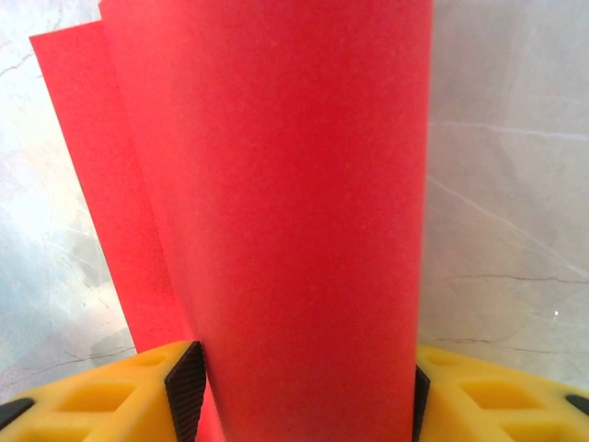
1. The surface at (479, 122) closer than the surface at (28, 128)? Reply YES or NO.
YES
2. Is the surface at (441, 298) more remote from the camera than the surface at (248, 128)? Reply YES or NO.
YES
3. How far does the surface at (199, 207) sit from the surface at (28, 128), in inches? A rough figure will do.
3 in
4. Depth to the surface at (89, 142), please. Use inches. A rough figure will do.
4 in
